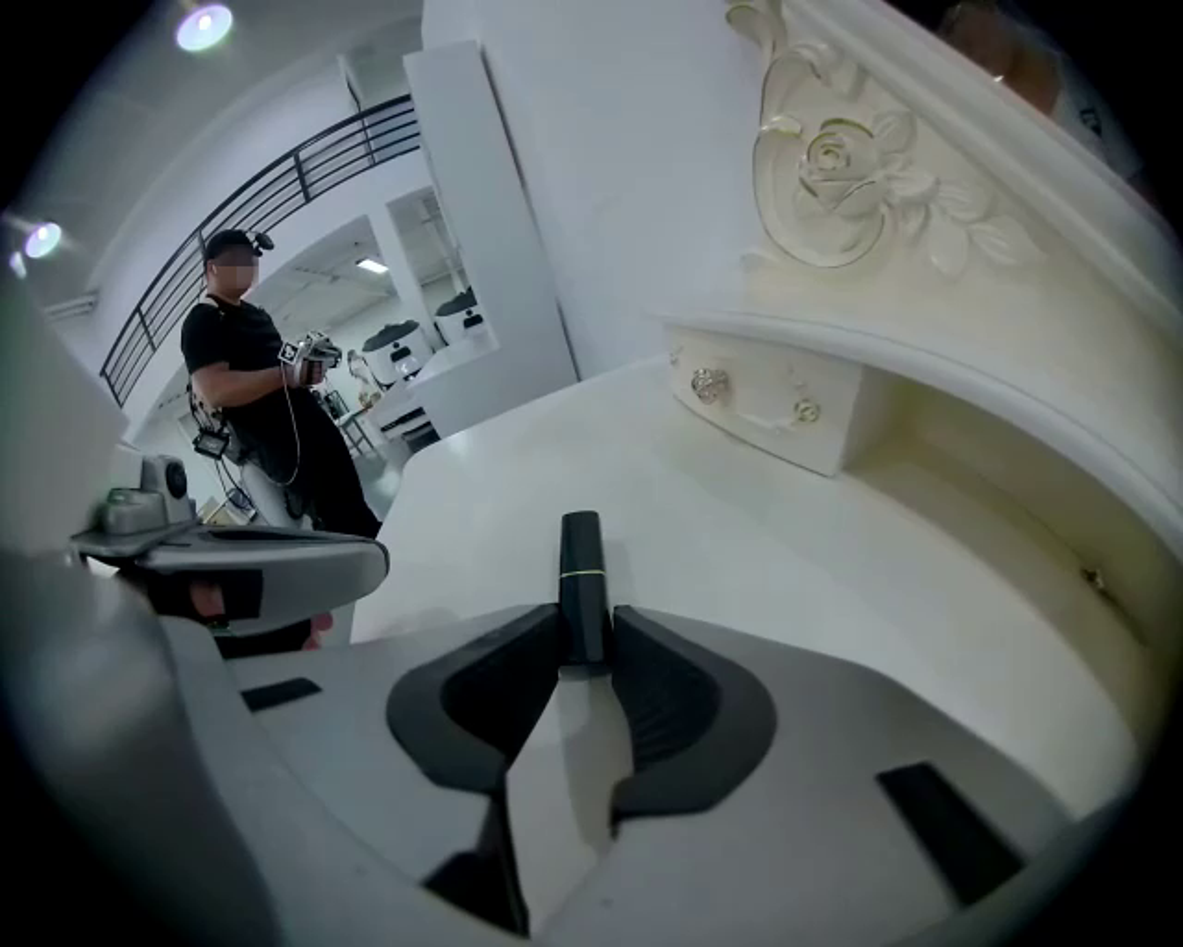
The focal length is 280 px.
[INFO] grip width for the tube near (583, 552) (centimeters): 2
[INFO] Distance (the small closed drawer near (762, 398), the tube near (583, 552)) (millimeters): 137
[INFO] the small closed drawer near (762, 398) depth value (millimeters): 150
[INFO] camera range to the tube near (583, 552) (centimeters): 12
